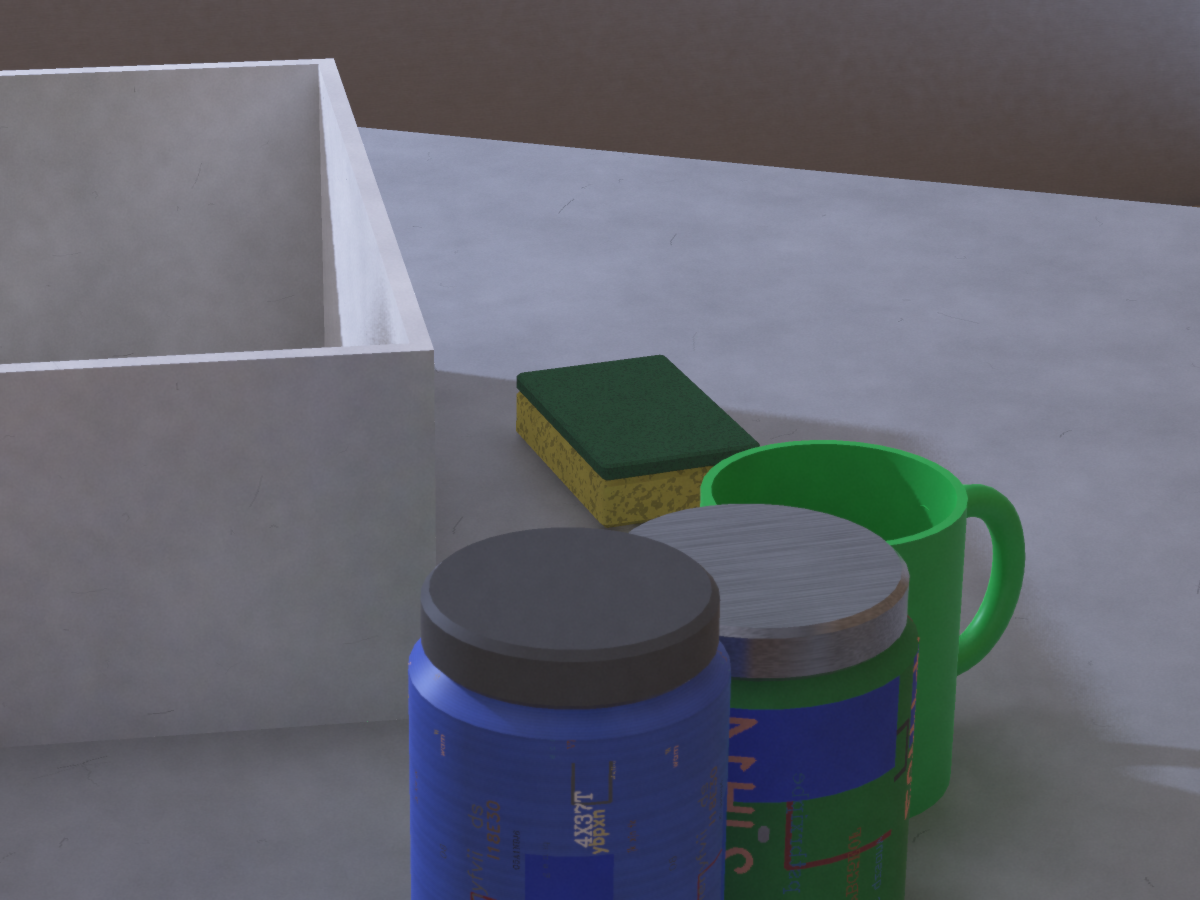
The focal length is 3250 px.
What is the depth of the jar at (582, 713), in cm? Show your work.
Actual span ≈ 7.4 cm
Endpoints: (409, 713), (729, 713)
Span in the image = 729 − 409 = 320 px
Depth = focal length × actual span / span in the image = 3250 × 7.4 / 320 = 75.2 cm
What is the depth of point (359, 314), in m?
1.098
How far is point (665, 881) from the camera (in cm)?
74.7
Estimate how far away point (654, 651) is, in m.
0.725
